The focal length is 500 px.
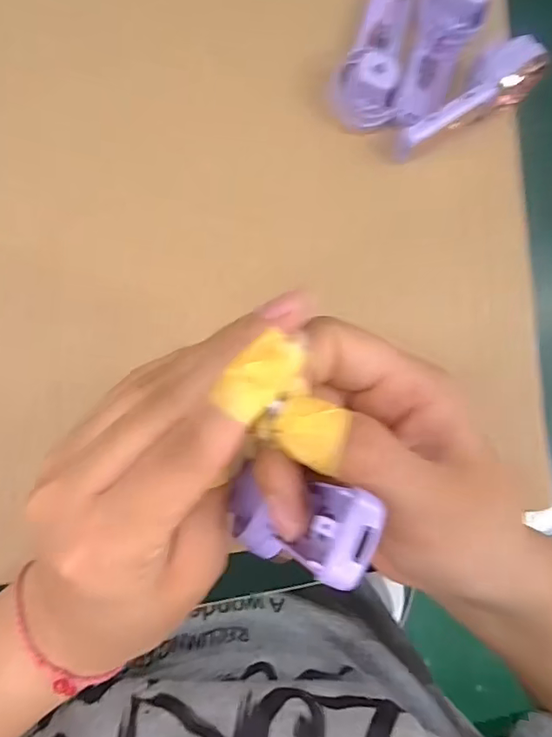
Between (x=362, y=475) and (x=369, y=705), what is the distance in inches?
6.35

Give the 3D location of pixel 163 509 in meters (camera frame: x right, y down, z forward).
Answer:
(-0.030, 0.037, 0.130)

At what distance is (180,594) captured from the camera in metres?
0.15

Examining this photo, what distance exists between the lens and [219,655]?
0.29m

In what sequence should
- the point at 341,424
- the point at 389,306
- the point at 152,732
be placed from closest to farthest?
the point at 341,424 < the point at 152,732 < the point at 389,306

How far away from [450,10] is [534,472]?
0.27m

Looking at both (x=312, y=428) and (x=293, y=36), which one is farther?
(x=293, y=36)

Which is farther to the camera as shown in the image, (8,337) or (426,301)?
(426,301)

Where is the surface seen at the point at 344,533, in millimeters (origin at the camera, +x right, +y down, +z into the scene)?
(16, 40, 123)

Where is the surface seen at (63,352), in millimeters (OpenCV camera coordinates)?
(-112, -8, 257)

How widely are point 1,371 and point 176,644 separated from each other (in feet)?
0.61

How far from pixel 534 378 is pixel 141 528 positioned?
0.27m

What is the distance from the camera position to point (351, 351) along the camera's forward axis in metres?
0.16

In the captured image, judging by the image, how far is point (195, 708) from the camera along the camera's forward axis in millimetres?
219

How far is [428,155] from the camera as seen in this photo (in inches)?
12.18

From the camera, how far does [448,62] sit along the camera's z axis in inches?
11.92

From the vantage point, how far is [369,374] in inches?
6.16

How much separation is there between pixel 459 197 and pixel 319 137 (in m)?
0.09

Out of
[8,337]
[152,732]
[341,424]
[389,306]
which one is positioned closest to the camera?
[341,424]

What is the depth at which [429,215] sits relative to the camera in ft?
1.00

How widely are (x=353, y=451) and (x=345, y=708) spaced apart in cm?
16.4

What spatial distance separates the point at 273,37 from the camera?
0.30 meters

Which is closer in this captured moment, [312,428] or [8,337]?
[312,428]
